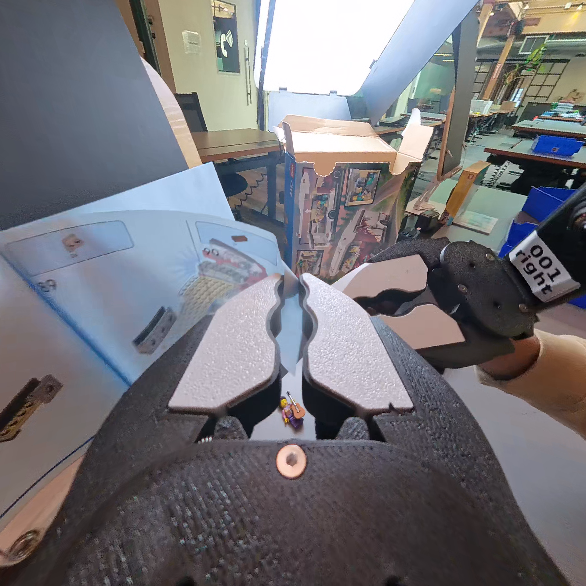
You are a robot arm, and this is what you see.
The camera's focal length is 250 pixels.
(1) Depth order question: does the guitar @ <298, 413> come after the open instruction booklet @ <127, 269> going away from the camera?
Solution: yes
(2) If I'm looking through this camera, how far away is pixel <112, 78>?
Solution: ~6.1 inches
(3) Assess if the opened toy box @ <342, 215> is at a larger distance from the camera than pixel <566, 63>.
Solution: no
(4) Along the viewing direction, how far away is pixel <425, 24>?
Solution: ~13.4 inches
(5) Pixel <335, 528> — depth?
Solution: ~1.6 inches
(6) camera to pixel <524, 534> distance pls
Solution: ~1.7 inches
